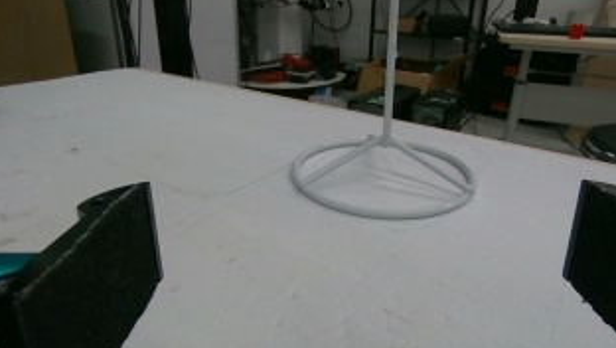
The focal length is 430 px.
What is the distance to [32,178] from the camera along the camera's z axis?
31.4 centimetres

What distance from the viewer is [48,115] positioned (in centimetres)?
45.7

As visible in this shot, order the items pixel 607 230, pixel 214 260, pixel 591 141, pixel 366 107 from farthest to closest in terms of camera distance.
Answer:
pixel 366 107, pixel 591 141, pixel 214 260, pixel 607 230

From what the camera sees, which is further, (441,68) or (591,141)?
(441,68)

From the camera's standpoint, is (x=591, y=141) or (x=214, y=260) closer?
(x=214, y=260)

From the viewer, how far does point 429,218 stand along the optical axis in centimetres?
26.9

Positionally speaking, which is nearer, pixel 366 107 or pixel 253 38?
pixel 366 107

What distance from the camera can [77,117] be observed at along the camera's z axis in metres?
0.454

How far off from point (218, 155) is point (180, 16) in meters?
1.237

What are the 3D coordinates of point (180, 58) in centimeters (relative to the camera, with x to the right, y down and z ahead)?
(-43.8, -39.7, 148.8)

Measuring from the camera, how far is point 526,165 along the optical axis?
1.140 ft

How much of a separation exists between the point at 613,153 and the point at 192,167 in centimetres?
96.4

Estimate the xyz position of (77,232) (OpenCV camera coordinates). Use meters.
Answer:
(-0.036, 0.009, 0.068)

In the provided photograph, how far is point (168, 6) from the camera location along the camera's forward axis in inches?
55.21

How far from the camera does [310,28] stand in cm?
360.5

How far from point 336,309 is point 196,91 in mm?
437

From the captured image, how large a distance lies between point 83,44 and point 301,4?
4.679ft

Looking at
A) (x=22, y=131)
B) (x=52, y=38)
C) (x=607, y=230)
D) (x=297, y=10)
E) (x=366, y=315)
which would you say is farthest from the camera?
(x=297, y=10)

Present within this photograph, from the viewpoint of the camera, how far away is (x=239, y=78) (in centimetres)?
292.2

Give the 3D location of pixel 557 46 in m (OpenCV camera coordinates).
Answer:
(0.708, -0.361, 1.203)

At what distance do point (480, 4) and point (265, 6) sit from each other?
1481 mm

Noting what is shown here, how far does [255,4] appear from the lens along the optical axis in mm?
3113

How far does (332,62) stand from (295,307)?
130.09 inches
